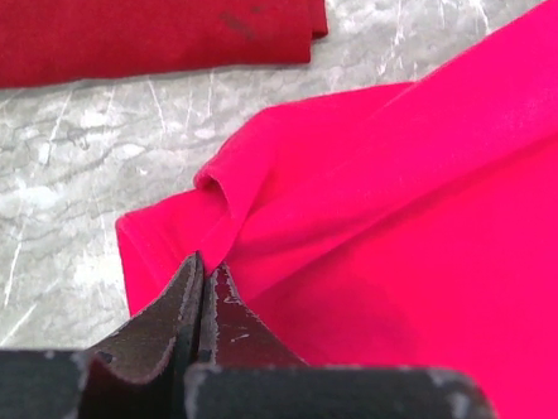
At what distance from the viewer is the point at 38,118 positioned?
0.791ft

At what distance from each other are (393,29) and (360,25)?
0.055 feet

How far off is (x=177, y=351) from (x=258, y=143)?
0.439 ft

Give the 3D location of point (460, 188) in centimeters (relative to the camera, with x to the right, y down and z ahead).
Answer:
(8.2, -0.9, 23.3)

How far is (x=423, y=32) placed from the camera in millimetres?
261

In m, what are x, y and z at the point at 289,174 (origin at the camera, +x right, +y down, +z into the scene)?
(0.004, -0.014, 0.206)

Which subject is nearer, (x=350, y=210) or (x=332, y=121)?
(x=350, y=210)

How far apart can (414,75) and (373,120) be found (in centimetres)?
7.3

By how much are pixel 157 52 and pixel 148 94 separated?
0.02 m

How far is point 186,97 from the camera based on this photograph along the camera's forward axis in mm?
248

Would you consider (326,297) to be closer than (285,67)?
Yes

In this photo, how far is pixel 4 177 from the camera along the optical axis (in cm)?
23.5

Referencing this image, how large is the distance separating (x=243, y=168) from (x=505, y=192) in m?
0.12

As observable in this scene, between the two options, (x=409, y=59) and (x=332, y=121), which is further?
(x=409, y=59)

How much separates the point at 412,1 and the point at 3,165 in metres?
0.23

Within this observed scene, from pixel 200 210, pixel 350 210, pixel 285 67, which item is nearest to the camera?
pixel 350 210

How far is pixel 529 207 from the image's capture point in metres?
0.23

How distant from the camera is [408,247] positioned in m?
0.23

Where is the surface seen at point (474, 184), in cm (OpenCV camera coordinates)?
(8.8, -1.1, 23.4)

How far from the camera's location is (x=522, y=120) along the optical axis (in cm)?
18.9

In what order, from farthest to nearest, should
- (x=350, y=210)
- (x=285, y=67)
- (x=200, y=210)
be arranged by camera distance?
(x=285, y=67)
(x=200, y=210)
(x=350, y=210)

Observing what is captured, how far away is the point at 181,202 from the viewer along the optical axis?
0.720 ft

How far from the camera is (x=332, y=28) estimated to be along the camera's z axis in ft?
0.85
